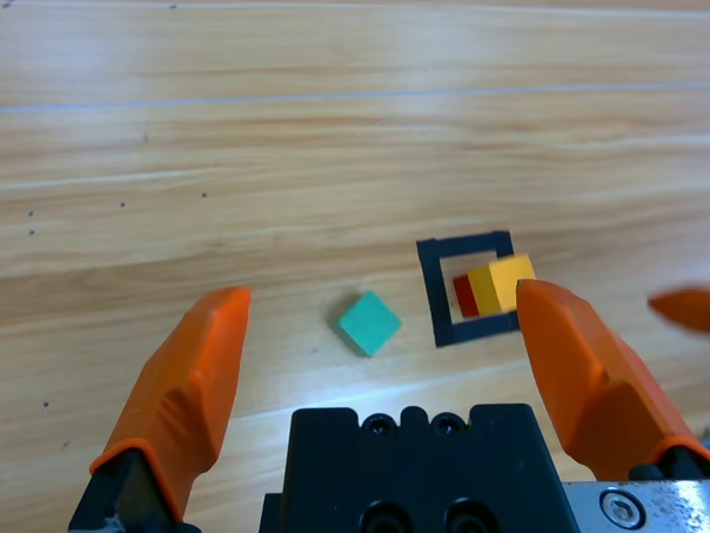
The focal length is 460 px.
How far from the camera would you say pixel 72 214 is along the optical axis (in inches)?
14.95

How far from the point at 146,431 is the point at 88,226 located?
35.7 centimetres

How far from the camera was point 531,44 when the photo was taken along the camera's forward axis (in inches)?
20.62

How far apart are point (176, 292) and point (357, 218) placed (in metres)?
0.174

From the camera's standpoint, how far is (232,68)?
43.6 centimetres

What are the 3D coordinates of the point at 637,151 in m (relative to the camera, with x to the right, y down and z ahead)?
(0.326, -0.133, 0.531)

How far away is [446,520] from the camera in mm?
61

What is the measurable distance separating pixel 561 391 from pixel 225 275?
0.334m

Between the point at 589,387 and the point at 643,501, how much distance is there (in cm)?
3.2

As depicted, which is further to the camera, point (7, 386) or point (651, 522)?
point (7, 386)

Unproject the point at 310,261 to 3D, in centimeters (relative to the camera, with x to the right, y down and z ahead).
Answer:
(-4.0, -0.4, 41.9)

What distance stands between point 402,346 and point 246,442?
0.158 metres

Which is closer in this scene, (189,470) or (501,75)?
(189,470)

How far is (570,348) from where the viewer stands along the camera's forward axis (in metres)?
0.103

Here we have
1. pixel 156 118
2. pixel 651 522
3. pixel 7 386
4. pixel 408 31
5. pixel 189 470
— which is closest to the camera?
pixel 651 522

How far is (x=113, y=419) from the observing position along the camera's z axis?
1.173ft

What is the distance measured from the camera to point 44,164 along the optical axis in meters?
0.382

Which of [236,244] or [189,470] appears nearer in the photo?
[189,470]

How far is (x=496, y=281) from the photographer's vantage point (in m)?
0.370

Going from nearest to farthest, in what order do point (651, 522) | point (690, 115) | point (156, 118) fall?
point (651, 522), point (156, 118), point (690, 115)

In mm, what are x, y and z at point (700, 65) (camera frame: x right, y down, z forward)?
(433, -253, 580)

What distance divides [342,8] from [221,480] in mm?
460

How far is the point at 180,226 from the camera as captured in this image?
0.398 meters
